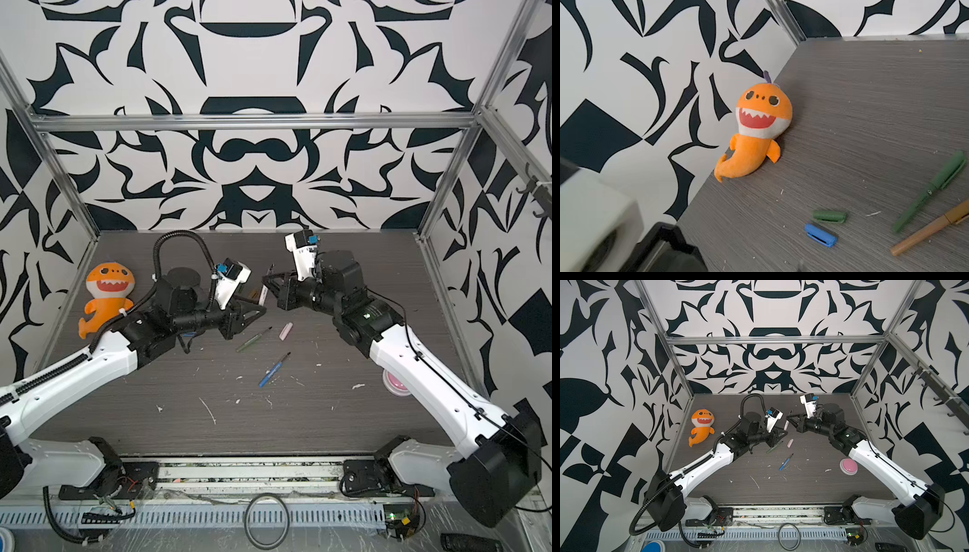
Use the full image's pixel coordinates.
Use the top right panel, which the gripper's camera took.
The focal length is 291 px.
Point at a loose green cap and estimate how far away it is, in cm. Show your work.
Location: (829, 215)
Edge pixels: (812, 214), (847, 217)
Apparent size = sqrt((847 - 812)**2 + (217 - 214)**2) = 35 px
Actual size ~ 5.8 cm
Distance = focal length * actual size / apparent size = 291 * 5.8 / 35 = 48.2 cm
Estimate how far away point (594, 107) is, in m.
0.603
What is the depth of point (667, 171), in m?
0.730
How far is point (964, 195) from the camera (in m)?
0.374
